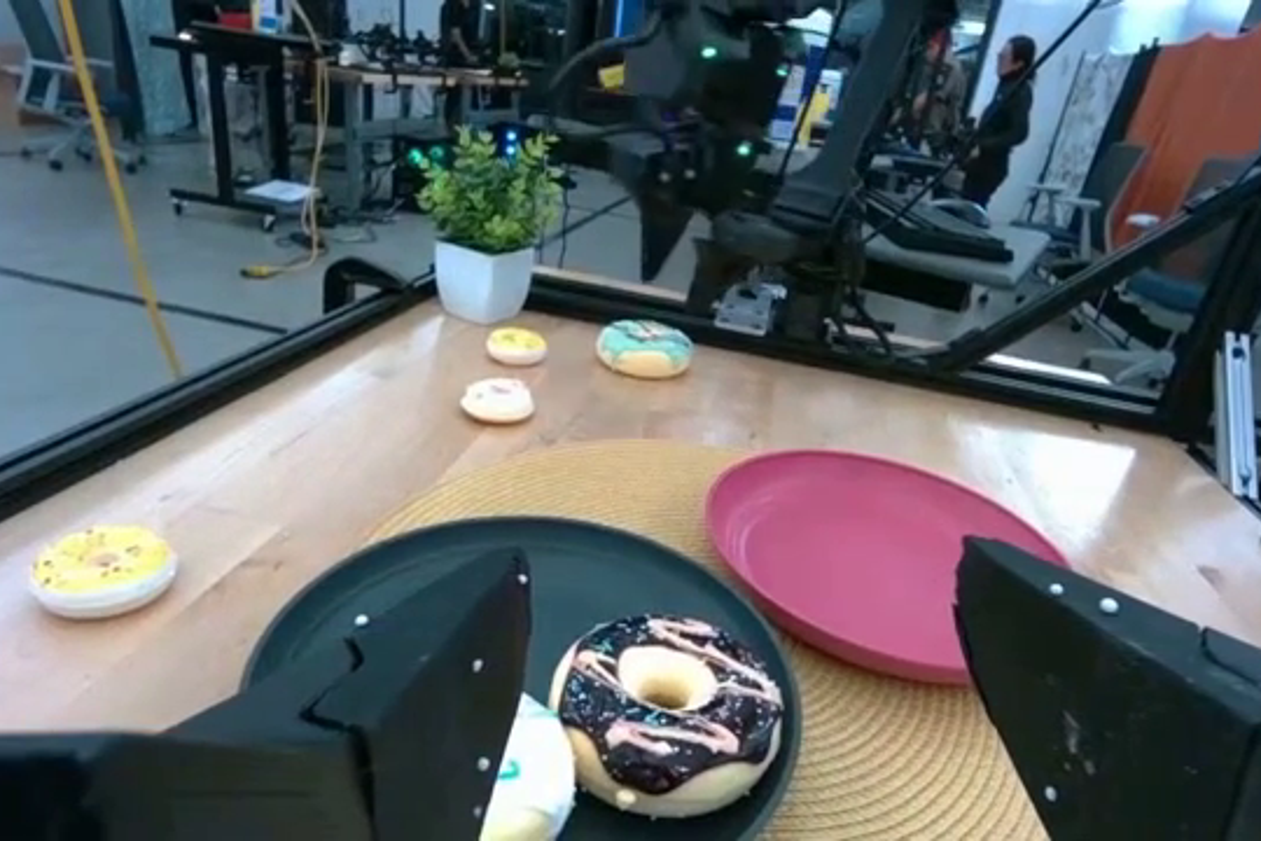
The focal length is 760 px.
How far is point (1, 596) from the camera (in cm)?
30.9
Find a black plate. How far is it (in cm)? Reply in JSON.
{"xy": [610, 575], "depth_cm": 35.6}
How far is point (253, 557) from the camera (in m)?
0.36
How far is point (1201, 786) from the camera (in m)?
0.06
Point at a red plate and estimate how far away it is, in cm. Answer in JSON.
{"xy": [839, 526], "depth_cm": 44.4}
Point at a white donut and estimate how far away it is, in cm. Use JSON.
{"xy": [498, 400], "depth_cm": 52.4}
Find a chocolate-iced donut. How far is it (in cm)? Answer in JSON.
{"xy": [664, 690], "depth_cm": 27.1}
